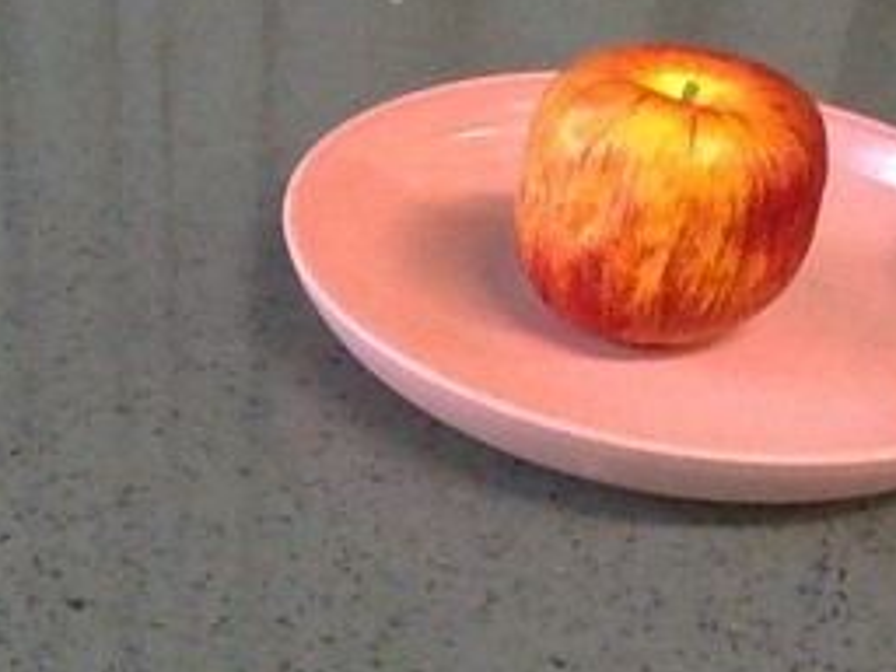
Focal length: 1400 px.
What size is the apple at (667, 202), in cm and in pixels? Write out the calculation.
Actual size ≈ 7.2 cm
Edges: (639, 344), (698, 48)
Apparent size = √((698 - 639)² + (344 - 48)²) = 302 px
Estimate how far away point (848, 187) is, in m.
0.393
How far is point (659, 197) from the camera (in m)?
0.302
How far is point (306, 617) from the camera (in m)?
0.262
